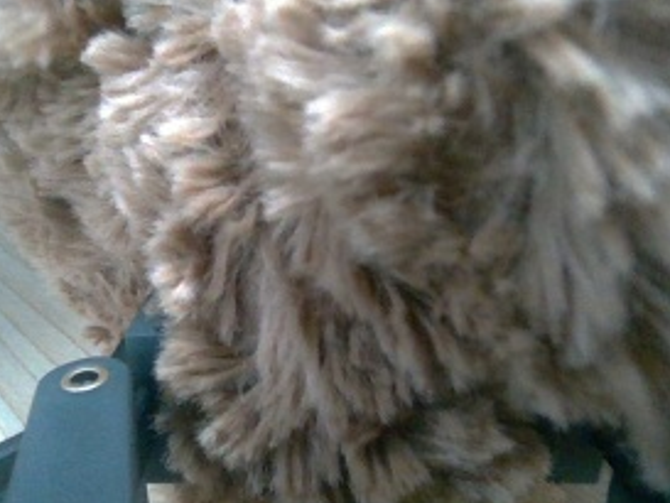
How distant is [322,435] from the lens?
75 millimetres

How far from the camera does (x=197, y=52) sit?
78 millimetres

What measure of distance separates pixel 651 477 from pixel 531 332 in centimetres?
2.1

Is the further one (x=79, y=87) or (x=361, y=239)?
(x=79, y=87)

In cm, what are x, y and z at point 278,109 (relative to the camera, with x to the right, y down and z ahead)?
(-0.7, -1.8, 6.8)

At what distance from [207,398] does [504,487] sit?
0.04 metres

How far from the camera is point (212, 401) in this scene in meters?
0.08

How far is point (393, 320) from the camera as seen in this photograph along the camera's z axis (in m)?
0.07

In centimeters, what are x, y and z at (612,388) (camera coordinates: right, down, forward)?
(3.2, 1.6, 6.3)

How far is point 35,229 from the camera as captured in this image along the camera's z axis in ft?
0.39

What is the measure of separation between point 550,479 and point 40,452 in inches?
2.60

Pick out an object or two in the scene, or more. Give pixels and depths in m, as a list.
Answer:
- thick brown fur (401, 204): 0.065 m

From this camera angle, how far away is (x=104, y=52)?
8.6 centimetres

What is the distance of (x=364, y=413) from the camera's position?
7.2 cm

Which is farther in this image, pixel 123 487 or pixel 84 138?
pixel 84 138

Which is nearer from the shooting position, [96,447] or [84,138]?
[96,447]

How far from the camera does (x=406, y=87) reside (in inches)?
2.45

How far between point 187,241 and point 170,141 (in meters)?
0.01
